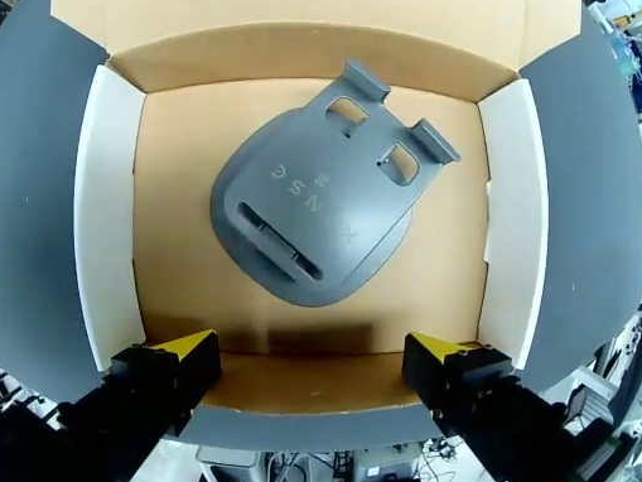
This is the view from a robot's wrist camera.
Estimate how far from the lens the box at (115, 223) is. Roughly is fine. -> 97 mm
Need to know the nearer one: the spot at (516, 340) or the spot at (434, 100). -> the spot at (516, 340)
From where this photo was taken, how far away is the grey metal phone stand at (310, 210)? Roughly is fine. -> 91 mm
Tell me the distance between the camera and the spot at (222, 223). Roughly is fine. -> 107 mm
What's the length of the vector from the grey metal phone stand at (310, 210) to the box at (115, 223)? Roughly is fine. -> 92 mm
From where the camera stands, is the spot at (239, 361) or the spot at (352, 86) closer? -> the spot at (352, 86)
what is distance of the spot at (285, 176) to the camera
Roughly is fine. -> 89 mm
